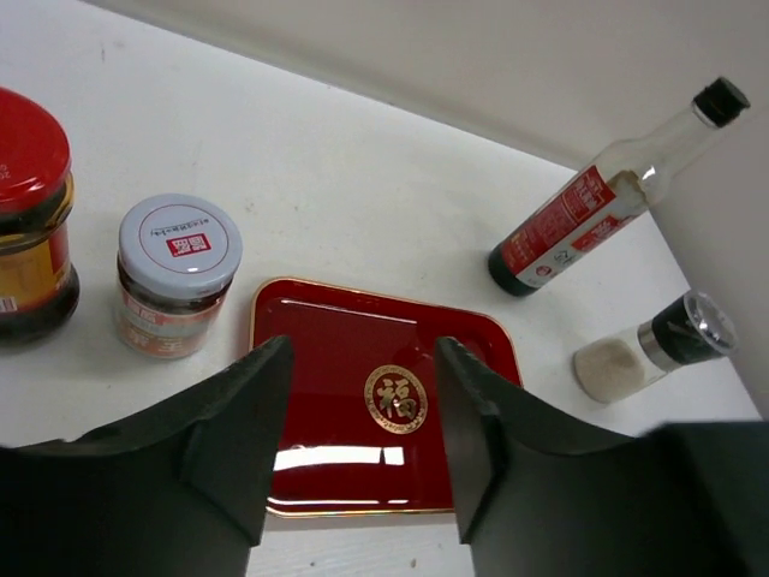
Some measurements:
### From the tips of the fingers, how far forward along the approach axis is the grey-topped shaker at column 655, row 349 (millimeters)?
145mm

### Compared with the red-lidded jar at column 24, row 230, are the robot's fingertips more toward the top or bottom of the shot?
Bottom

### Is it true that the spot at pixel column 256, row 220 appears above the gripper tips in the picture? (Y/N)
Y

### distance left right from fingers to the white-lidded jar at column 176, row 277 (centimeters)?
9.5cm left

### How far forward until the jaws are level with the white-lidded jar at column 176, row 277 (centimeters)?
7.3cm

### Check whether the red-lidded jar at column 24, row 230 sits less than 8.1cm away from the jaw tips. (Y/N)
N

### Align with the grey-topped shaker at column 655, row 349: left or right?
Right

